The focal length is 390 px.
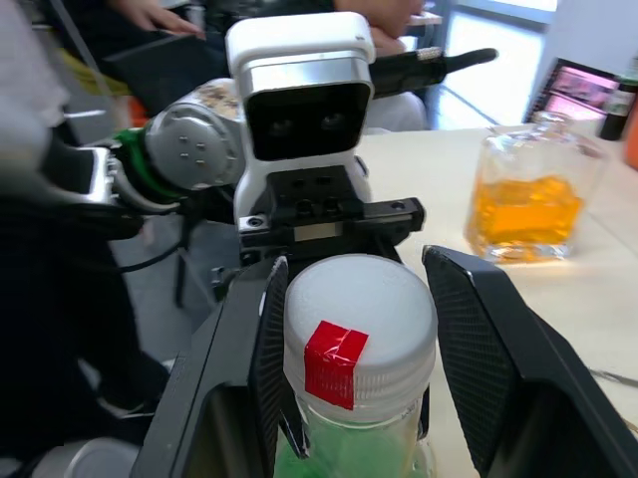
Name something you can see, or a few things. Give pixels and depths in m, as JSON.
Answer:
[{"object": "white cap", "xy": [359, 299], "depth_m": 0.090}]

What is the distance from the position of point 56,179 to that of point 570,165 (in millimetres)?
404

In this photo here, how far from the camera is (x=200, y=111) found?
0.232m

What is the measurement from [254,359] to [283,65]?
89 millimetres

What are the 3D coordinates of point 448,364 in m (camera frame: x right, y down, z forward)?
(0.029, 0.030, 0.089)

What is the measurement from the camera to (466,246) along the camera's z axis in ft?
1.360

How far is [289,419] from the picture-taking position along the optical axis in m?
0.107

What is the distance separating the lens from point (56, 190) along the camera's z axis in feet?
0.872

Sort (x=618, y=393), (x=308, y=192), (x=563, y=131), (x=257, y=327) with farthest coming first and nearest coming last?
(x=563, y=131)
(x=618, y=393)
(x=308, y=192)
(x=257, y=327)

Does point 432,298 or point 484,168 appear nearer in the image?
point 432,298

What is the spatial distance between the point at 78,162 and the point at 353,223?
230 mm

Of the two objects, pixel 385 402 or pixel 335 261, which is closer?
pixel 385 402

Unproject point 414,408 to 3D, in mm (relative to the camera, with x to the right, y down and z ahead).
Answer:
(23, 44, 97)

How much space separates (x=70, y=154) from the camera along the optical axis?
273mm

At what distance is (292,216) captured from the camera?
0.144m

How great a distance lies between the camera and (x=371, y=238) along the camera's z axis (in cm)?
15.4

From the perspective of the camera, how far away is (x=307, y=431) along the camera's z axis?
0.330 feet

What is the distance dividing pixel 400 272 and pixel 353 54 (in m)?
0.068
